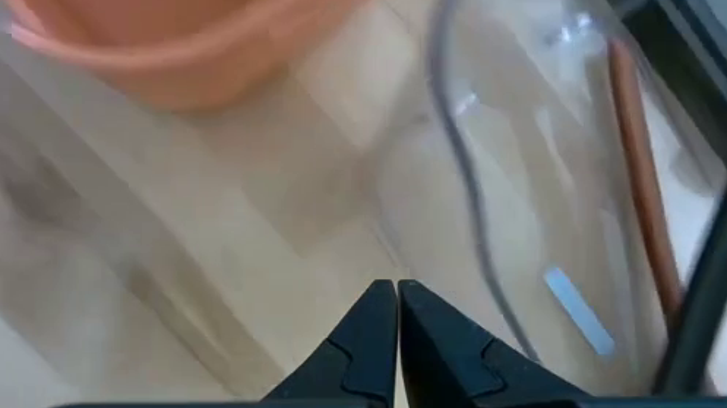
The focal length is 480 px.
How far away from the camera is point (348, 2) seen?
0.641 feet

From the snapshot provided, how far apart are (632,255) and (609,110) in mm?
66

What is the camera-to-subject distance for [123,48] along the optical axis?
0.174 metres

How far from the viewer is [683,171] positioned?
8.78 inches

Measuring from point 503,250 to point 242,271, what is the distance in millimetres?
105

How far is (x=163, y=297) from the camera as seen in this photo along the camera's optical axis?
167 millimetres

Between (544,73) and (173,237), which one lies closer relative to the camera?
(173,237)

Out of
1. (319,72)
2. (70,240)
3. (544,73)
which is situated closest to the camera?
(70,240)

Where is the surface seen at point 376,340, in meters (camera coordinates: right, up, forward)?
(0.002, -0.022, 0.075)

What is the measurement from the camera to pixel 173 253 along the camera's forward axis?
0.169 m

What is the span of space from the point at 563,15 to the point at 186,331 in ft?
0.677

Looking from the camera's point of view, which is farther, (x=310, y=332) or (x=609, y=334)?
(x=609, y=334)

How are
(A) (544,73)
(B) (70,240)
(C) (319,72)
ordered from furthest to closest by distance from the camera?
(A) (544,73) → (C) (319,72) → (B) (70,240)

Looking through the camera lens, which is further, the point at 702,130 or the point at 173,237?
the point at 702,130

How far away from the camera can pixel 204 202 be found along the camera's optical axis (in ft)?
0.570

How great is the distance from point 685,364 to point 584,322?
0.158ft

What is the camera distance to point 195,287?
17.0 cm

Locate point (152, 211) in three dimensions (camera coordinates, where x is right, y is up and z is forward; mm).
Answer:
(-75, -3, 169)

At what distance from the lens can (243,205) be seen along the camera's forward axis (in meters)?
0.177

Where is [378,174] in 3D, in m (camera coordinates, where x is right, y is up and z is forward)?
(0.006, 0.011, 0.190)

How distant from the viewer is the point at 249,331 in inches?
6.77

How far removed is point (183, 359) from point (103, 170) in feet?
0.237
